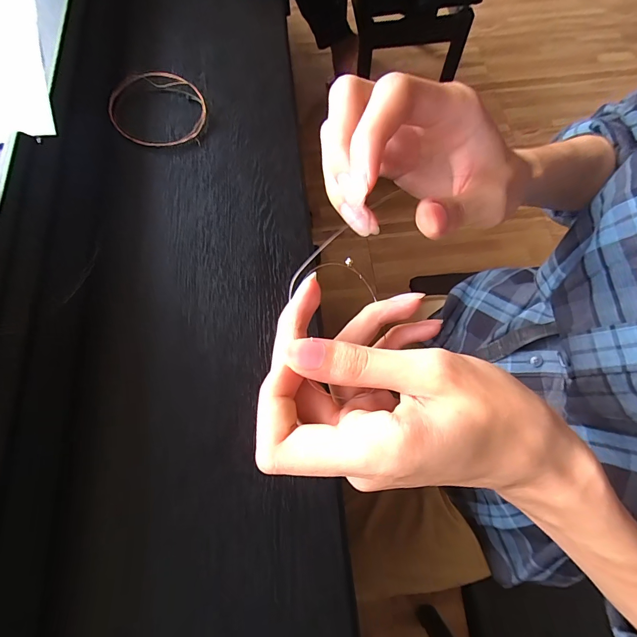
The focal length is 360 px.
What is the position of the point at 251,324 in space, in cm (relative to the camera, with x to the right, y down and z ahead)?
(-5.9, 0.6, 31.6)

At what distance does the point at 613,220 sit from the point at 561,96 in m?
1.498

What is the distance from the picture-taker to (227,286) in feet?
1.064

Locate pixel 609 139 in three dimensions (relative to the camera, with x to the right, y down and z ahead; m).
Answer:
(0.242, -0.149, 0.301)

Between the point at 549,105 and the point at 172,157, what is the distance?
150.6 centimetres

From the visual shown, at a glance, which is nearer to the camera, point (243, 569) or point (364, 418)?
point (364, 418)

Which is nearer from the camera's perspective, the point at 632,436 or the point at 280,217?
the point at 632,436

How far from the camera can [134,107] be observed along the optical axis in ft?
1.248

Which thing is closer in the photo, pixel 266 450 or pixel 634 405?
pixel 266 450

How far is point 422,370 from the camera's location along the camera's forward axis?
0.146 m

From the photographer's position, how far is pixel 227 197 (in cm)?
35.7

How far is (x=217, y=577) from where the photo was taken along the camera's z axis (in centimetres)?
24.2

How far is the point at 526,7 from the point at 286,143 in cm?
183.9

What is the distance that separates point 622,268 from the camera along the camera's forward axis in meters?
0.235

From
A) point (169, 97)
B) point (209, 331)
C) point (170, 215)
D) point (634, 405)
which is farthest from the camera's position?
point (169, 97)

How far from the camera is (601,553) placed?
173 millimetres

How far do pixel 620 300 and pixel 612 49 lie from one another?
1.868 m

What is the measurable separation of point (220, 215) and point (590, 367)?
0.326 metres

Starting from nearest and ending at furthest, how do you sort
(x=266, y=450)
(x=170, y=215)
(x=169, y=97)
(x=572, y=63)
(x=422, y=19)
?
(x=266, y=450)
(x=170, y=215)
(x=169, y=97)
(x=422, y=19)
(x=572, y=63)

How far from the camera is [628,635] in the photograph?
224mm

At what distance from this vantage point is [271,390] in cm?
14.5

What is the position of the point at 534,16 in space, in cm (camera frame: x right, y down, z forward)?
(90.7, -126.9, 151.9)

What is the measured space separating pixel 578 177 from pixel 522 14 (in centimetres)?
180.6
